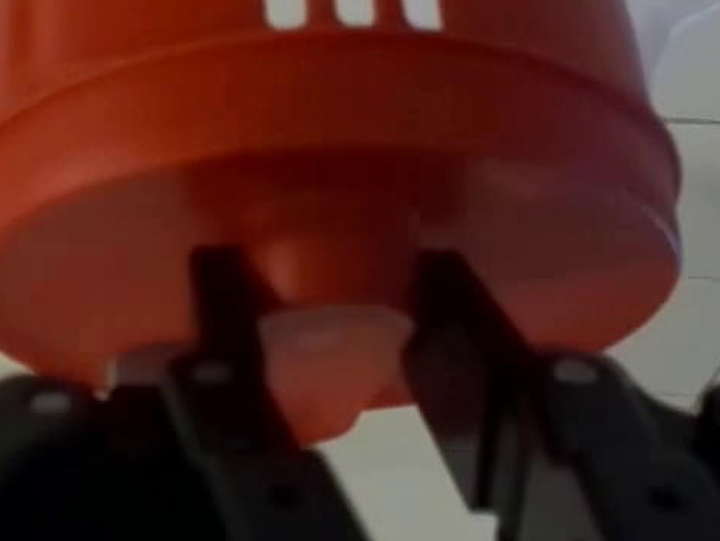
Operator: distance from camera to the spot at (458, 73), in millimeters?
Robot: 147 millimeters.
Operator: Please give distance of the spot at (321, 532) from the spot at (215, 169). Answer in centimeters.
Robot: 5.8 centimeters.
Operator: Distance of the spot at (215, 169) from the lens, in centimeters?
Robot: 14.0 centimeters.
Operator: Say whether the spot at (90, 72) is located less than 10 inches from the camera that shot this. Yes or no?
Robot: Yes.
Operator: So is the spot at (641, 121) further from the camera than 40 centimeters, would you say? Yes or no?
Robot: No.
